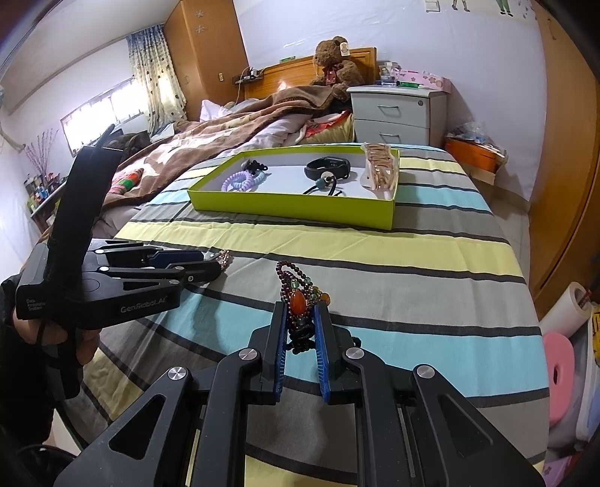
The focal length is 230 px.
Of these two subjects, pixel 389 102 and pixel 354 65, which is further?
pixel 354 65

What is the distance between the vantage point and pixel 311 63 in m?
1.29

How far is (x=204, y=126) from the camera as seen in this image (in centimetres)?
139.7

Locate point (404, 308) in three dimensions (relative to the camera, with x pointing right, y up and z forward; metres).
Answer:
(0.077, -0.041, 0.151)

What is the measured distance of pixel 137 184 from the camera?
78.4 centimetres

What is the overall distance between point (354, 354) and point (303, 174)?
0.30 m

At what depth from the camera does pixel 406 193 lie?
258 millimetres

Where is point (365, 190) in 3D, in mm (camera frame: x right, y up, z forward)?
(83, 76, 272)

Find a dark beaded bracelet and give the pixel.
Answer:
[296, 296]

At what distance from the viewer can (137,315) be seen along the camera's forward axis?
0.11 metres

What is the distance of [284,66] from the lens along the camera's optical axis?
1457 mm

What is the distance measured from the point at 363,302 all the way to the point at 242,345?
93mm

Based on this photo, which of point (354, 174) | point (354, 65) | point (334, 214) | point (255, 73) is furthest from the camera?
point (255, 73)

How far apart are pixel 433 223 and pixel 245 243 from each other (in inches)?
7.83

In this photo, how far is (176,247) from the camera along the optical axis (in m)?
0.26

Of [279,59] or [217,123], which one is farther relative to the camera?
[279,59]

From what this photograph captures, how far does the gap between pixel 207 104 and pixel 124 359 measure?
2287mm

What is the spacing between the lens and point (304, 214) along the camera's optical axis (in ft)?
0.80
